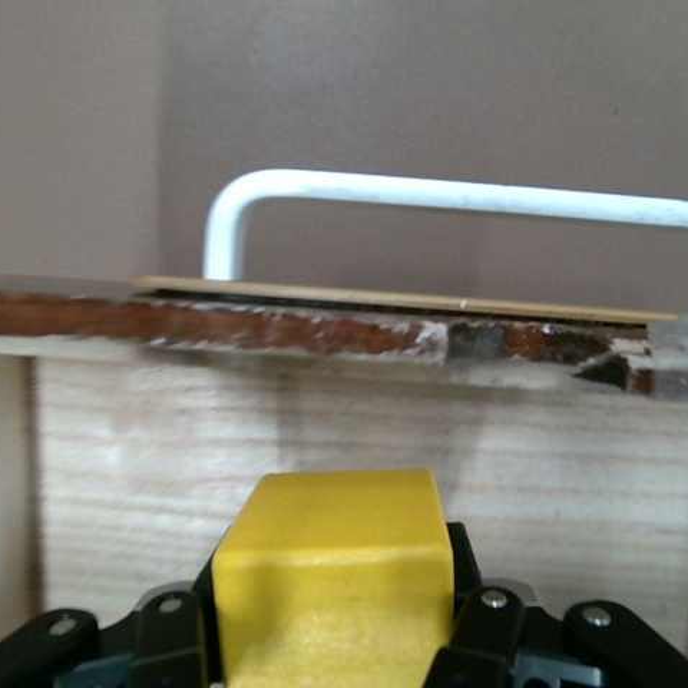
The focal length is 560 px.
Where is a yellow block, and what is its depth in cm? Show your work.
Position in the image: (333, 566)
Edges: (214, 579), (452, 579)
Apparent size = 452 - 214 = 238 px
Actual size ≈ 5.0 cm
Depth = focal length × actual size / apparent size = 560 × 5.0 / 238 = 11.8 cm
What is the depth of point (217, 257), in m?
0.144
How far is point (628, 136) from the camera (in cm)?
27.8
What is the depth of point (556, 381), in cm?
13.0
